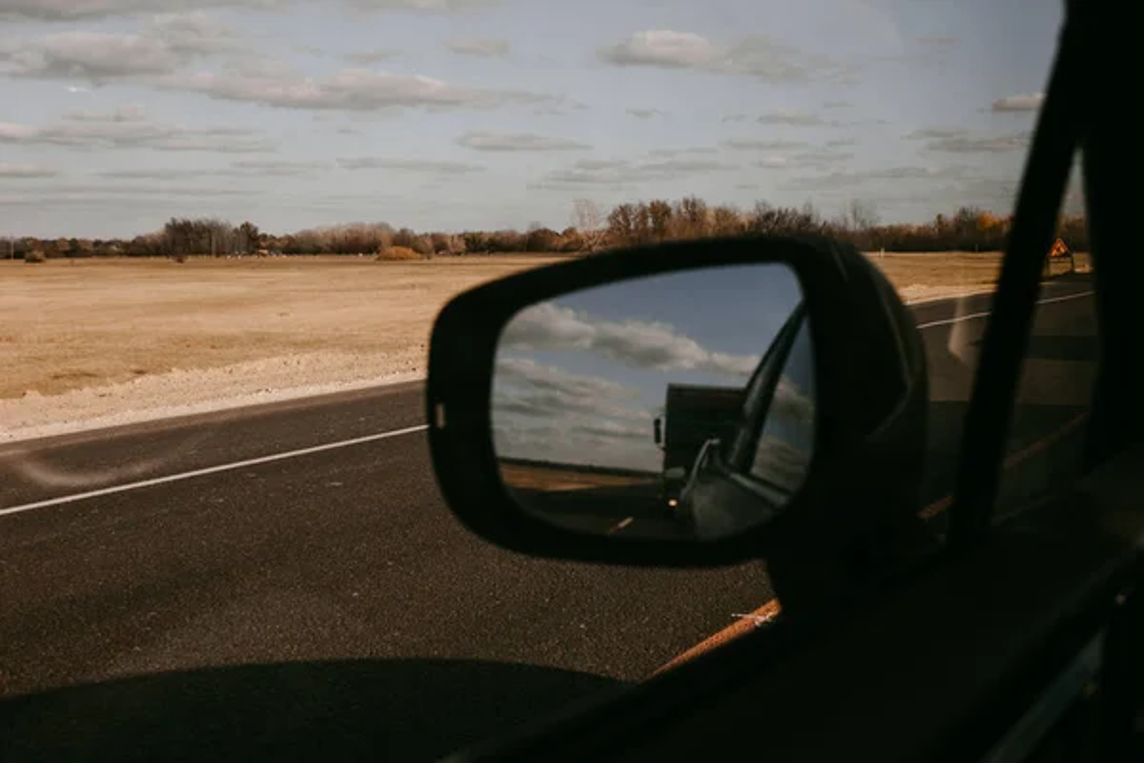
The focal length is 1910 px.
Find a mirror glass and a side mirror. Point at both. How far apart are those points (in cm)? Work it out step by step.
Mirror glass: pixel (660, 405), depth ≈ 89.1 cm
Side mirror: pixel (706, 382), depth ≈ 89.8 cm
Difference across the image ≈ 2.4 cm
Depth difference = 89.8 - 89.1 = 0.7 cm
Total distance = sqrt(difference across the image^2 + depth difference^2) = sqrt(2.4^2 + 0.7^2) = 2.5 cm
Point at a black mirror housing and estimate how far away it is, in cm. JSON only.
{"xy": [843, 424], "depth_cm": 89.2}
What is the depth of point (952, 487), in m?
0.978
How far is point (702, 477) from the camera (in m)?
0.900
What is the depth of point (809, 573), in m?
0.936
